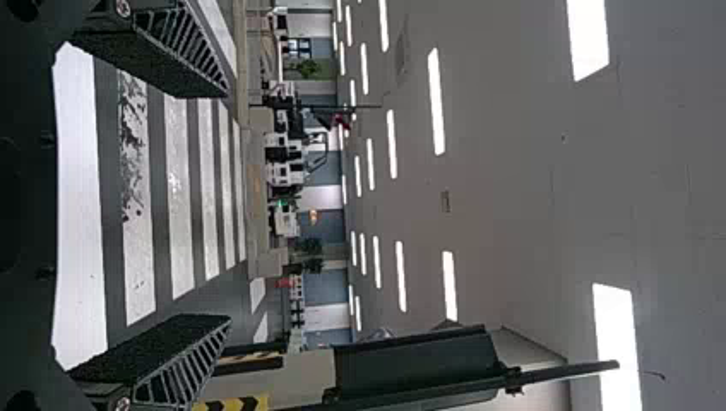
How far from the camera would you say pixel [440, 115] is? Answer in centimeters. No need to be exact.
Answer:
438
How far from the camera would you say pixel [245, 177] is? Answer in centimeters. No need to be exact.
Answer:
655
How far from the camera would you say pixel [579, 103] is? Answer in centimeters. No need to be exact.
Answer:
216
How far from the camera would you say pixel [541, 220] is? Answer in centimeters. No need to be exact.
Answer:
259
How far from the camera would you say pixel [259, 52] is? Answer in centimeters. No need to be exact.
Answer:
827
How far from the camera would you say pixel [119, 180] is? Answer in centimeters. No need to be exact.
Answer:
218
